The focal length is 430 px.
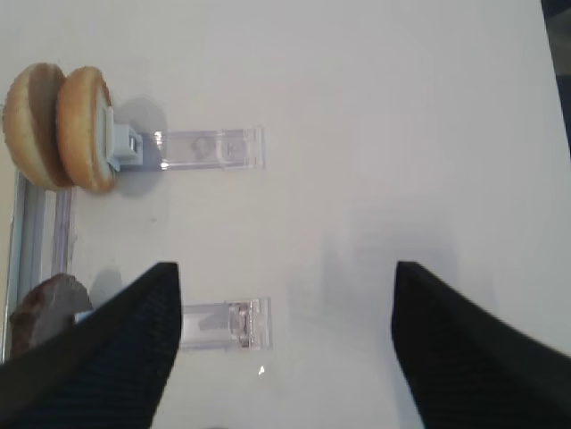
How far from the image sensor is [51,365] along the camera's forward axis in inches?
2.76

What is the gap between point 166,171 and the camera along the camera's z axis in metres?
0.378

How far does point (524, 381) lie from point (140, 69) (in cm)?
39.9

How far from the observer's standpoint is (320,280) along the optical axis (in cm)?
36.0

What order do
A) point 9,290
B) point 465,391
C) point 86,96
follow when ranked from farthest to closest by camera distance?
point 9,290, point 86,96, point 465,391

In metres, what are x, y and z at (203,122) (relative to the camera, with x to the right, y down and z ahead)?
(-0.075, -0.069, 0.386)

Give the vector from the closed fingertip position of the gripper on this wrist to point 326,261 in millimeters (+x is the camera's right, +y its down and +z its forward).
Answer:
(32, 26, 241)

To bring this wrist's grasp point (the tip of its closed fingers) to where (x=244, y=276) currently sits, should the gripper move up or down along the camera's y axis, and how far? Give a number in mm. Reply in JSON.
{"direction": "down", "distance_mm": 38}

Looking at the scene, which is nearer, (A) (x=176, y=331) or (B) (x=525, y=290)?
(A) (x=176, y=331)

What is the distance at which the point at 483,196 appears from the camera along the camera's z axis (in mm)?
374

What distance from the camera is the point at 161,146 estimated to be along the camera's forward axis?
38.2cm

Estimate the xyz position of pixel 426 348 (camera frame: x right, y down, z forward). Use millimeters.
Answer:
(31, 33, 98)

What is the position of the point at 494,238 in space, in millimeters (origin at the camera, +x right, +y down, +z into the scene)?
(173, 31, 367)

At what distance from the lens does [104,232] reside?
0.369 meters

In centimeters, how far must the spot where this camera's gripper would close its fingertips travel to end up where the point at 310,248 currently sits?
24.4

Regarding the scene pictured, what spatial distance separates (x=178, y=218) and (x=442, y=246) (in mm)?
224

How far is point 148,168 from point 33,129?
0.104 metres

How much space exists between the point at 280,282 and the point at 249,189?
0.084 meters

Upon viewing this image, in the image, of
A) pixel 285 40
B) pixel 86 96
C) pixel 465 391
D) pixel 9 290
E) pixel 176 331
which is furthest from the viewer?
pixel 285 40

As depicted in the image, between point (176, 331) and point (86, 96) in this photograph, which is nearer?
point (176, 331)

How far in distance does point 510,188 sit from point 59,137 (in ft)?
1.160

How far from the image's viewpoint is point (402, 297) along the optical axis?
0.368 ft

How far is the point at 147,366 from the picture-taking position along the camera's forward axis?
0.097 m

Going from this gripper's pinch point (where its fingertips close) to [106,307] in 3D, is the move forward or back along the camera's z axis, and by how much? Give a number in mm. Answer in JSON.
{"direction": "back", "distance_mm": 31}

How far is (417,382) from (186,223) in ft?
0.954

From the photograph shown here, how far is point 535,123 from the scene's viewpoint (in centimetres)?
38.6

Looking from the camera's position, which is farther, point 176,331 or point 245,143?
point 245,143
